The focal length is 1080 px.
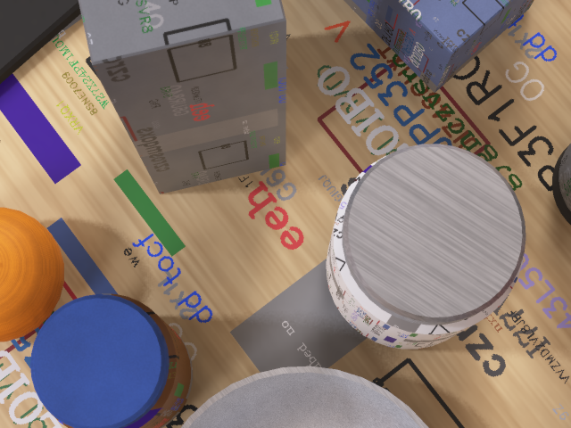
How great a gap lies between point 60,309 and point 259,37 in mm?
153

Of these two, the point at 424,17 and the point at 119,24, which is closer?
the point at 119,24

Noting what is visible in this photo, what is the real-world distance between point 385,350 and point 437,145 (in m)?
0.139

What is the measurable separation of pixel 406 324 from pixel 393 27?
0.176 m

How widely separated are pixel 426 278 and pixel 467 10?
0.502 feet

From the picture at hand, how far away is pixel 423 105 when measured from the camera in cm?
59.1

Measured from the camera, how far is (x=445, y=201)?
465mm

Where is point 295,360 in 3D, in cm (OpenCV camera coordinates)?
(0.5, 7.7, 56.3)

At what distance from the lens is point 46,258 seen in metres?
0.526

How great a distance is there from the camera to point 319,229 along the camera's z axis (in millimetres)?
577

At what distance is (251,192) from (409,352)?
120mm

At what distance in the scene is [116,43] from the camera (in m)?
0.376

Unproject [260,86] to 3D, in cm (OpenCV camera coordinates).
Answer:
(-1.0, -5.2, 44.3)

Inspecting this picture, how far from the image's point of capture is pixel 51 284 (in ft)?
1.729

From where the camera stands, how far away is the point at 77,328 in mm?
455

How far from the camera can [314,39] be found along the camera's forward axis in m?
0.599

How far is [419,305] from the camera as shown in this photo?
456 mm

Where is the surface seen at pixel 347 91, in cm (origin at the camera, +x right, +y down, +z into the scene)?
(3.4, -6.7, 59.3)

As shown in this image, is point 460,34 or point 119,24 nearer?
point 119,24

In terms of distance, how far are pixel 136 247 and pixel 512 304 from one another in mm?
202
